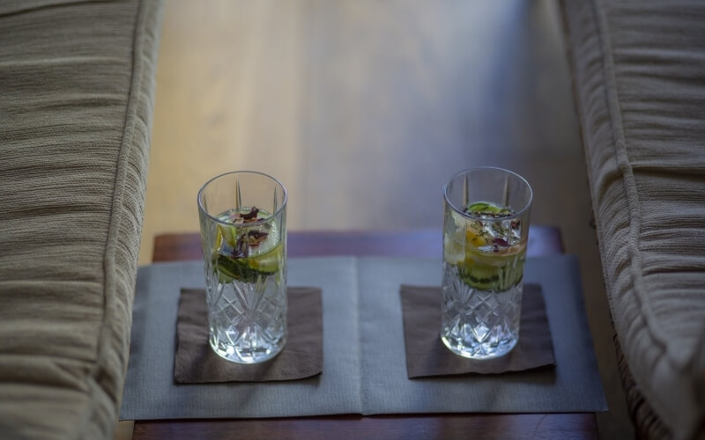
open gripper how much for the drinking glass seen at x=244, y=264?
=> 6.6 centimetres
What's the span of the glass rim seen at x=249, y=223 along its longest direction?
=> 7.2 centimetres
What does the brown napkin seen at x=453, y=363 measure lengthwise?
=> 13.0 centimetres
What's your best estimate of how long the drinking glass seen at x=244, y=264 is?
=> 15.9 centimetres
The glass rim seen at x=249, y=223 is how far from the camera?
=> 99.8 centimetres
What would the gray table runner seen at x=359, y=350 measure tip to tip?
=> 39.7 centimetres
